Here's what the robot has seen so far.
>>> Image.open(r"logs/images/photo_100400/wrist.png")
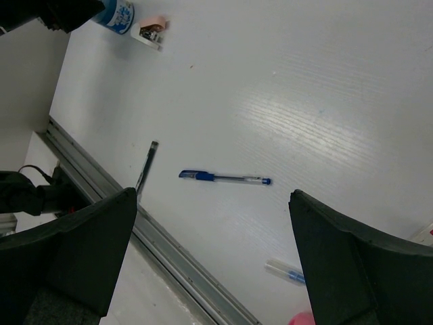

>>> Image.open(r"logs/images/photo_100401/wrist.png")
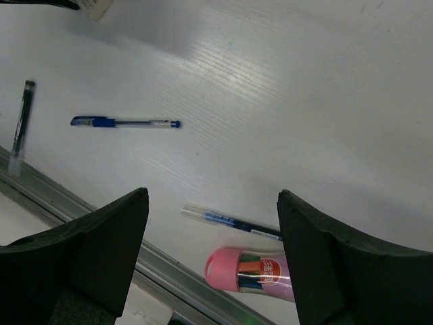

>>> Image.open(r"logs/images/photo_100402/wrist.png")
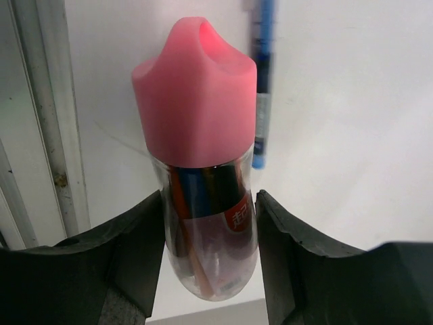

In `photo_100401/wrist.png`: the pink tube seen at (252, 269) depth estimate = 26 centimetres.
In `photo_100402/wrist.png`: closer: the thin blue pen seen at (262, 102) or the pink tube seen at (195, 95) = The pink tube.
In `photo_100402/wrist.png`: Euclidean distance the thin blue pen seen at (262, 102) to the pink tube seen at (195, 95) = 6 centimetres.
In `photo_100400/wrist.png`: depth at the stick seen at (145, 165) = 45 centimetres.
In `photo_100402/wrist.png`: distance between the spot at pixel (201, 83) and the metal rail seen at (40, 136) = 10 centimetres.
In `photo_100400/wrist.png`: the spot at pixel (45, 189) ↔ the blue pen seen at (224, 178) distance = 42 centimetres.
